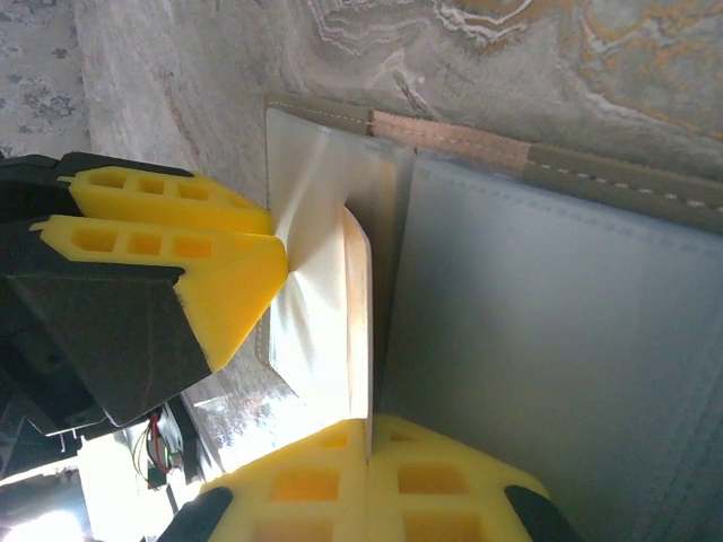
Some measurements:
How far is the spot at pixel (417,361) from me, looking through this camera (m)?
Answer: Approximately 0.101 meters.
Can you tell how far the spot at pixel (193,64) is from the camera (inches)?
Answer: Approximately 8.0 inches.
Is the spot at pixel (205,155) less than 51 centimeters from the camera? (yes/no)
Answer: Yes.
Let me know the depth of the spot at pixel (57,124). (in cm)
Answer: Approximately 51.9 centimeters.
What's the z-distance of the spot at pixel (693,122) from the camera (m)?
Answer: Approximately 0.058 meters.
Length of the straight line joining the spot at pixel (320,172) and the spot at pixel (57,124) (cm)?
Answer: Approximately 55.1 centimeters.
